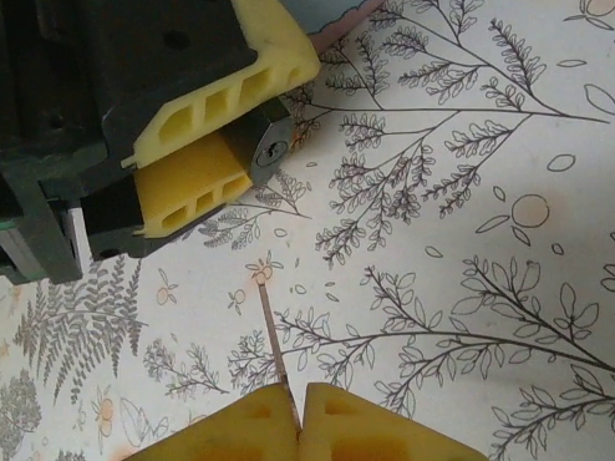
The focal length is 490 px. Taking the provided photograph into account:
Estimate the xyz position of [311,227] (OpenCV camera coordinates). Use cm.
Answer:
(0.1, -0.1, 17.1)

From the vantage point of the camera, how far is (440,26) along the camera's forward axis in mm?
153

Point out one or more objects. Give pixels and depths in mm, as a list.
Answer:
- thin slender dark metal key (274,340): 170 mm
- small dark boxy metal padlock (269,152): 147 mm

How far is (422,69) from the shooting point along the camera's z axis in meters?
0.154

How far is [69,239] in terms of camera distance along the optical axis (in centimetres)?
12.8

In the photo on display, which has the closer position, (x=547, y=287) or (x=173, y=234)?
(x=547, y=287)

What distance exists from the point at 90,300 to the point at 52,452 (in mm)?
86

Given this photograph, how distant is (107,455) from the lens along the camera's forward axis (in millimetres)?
227

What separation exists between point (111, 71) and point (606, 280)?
11.6 centimetres

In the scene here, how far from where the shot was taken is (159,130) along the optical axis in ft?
0.369

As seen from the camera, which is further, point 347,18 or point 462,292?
point 347,18

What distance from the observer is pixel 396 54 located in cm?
16.2

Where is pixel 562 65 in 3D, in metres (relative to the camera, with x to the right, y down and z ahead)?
(0.066, -0.043, 0.127)

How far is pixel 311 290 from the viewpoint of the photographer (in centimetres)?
16.6

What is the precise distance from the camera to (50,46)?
10.2 cm

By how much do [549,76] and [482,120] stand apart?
2.0cm

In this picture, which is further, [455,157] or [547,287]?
[455,157]

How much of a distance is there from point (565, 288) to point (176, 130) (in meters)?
0.100
